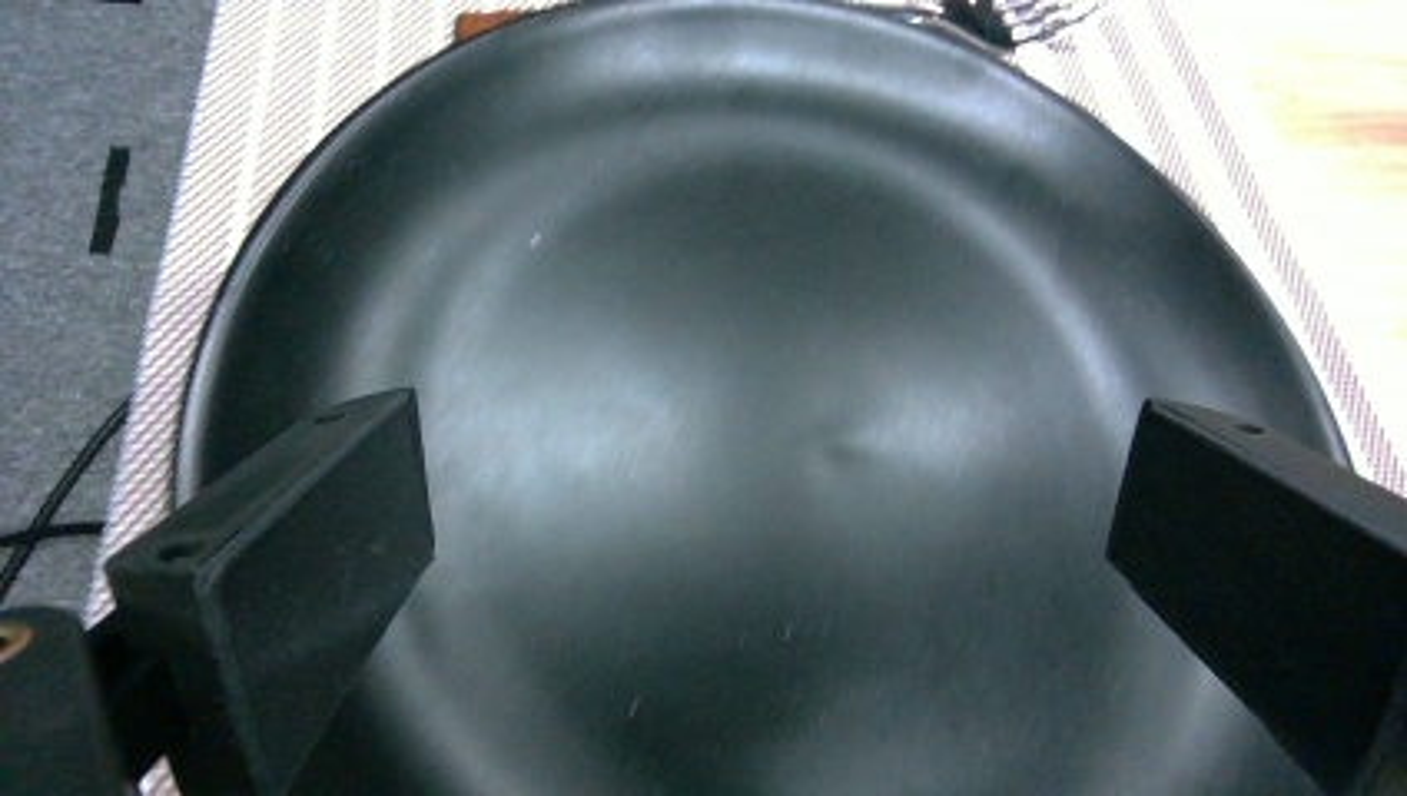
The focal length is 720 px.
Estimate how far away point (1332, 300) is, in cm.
20.1
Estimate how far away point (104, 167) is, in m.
0.82
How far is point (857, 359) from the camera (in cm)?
15.7
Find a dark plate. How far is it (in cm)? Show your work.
Pixel: (744, 383)
Edge pixels: (190, 398), (1319, 398)
Size in pixels = 1319 - 190 = 1129 px
Real size ≈ 21.5 cm
Depth = focal length × real size / size in pixels = 720 × 21.5 / 1129 = 13.7 cm
